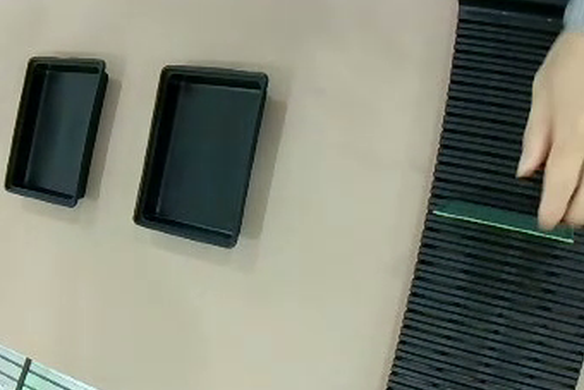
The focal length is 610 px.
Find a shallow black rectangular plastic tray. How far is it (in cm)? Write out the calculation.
Position in the image: (206, 117)
Edges: (184, 237), (216, 69)
Size in pixels = sqrt((216 - 184)^2 + (237 - 69)^2) = 171 px
Physical size: about 19.1 cm
Depth = focal length * physical size / size in pixels = 610 * 19.1 / 171 = 68.1 cm
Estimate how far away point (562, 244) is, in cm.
49.4
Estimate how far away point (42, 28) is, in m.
0.83
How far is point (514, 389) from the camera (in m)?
0.51
